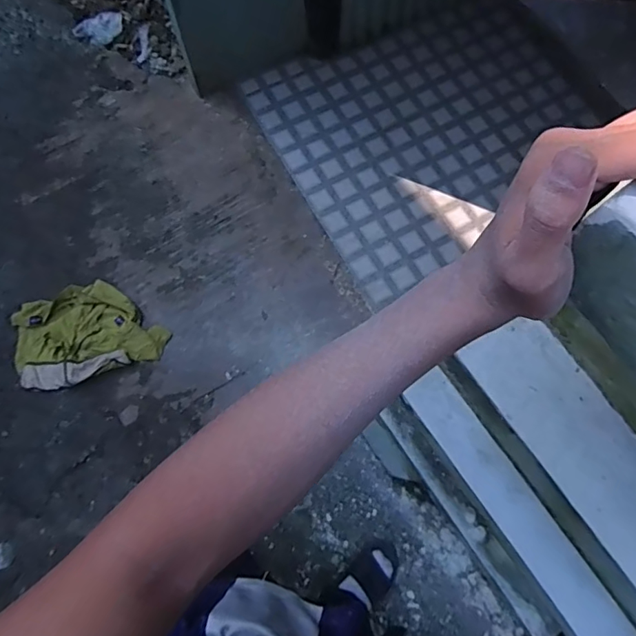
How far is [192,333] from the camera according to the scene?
1612mm

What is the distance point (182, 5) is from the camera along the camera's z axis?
148.7 centimetres

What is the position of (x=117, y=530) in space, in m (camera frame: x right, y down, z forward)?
(-0.110, 0.116, 0.277)

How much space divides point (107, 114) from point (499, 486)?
1914mm

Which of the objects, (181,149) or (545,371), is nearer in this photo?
(545,371)

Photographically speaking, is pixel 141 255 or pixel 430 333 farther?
pixel 141 255

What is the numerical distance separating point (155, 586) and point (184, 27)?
5.572 ft

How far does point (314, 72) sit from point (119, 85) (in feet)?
2.57

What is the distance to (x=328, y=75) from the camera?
6.283 feet

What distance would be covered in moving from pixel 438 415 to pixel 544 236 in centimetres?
57.3

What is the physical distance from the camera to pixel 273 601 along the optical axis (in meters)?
0.56

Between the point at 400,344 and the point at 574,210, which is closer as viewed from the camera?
the point at 574,210

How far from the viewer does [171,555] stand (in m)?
0.28

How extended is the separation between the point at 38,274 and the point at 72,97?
0.76m

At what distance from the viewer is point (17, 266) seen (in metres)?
1.67

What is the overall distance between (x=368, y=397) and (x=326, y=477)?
1238 mm

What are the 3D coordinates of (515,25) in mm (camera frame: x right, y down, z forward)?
(815, -1209, 1938)

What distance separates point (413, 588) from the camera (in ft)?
4.46

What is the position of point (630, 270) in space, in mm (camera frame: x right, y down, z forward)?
(138, -21, 211)

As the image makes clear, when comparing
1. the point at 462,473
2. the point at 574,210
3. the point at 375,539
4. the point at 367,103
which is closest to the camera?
the point at 574,210

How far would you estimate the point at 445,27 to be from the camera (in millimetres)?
1983

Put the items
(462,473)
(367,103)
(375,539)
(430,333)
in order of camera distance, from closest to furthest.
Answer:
(430,333)
(462,473)
(375,539)
(367,103)

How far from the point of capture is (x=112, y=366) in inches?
61.30
